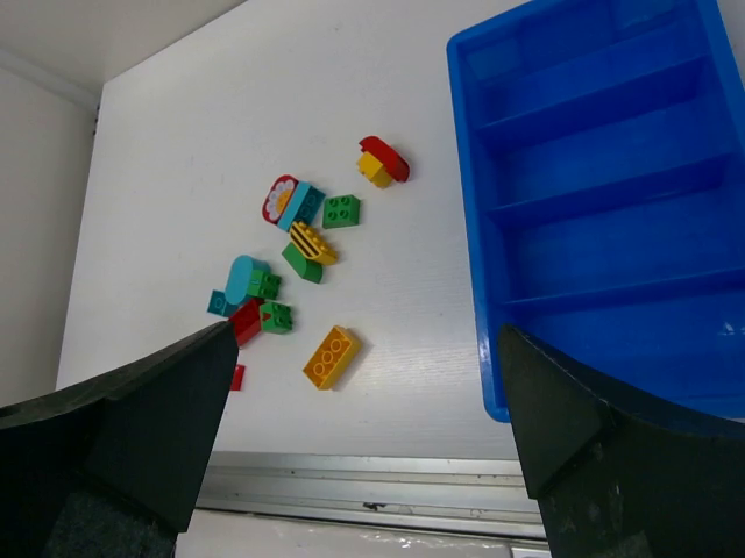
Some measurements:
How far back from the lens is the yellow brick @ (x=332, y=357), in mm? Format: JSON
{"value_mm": 481}
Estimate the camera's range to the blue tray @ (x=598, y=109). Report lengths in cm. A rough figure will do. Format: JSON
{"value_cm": 39}
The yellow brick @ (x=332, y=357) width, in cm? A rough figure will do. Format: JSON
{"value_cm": 4}
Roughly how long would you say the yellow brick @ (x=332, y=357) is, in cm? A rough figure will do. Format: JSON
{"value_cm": 7}
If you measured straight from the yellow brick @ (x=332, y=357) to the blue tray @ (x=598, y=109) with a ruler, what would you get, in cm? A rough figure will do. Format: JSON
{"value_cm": 34}
